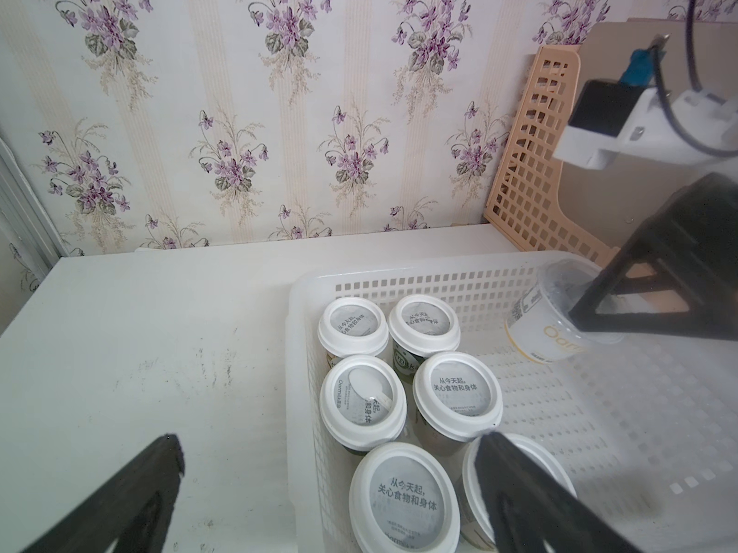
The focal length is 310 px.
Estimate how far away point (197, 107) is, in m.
0.47
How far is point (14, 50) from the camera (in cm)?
40.1
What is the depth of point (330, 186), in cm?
57.0
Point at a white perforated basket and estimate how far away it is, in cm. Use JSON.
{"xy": [657, 431], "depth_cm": 28.1}
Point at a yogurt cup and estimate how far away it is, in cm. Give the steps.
Pixel: (402, 498)
Edges: (348, 497), (455, 497)
Span in the image = 455 - 348 = 107 px
Physical span: about 6.9 cm
Distance from the camera = focal length * physical span / span in the image = 310 * 6.9 / 107 = 20.0 cm
